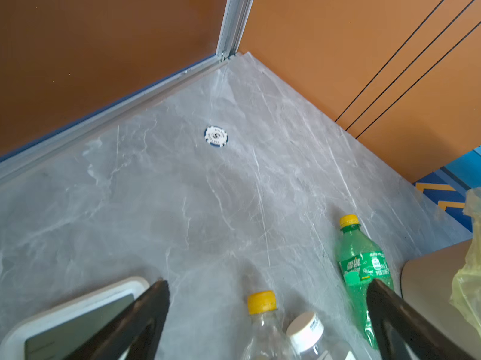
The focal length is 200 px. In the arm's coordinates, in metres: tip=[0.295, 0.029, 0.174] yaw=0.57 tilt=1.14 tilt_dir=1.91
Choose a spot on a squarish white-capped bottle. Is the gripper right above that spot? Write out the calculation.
Squarish white-capped bottle: at (315, 346)
Where the gripper would land: (198, 316)
Gap right in the image ≈ 0.122 m
Gap up in the image ≈ -0.026 m
Image right, in the arm's axes = (cos(yaw), sin(yaw)) = (cos(0.57), sin(0.57)) = (0.842, 0.540)
Image up, in the arm's axes = (-sin(yaw), cos(yaw)) = (-0.540, 0.842)
Move = gap right × image right + gap up × image up = 0.122 × (0.842, 0.540) + (-0.026) × (-0.540, 0.842) = (0.117, 0.044) m
Goal = tip + move = (0.295, 0.029) + (0.117, 0.044) = (0.412, 0.073) m
Length of the move = √(0.117² + 0.044²) = 0.125 m
Lined up (within 0.02 m)? 0.125 ≥ 0.02, so no
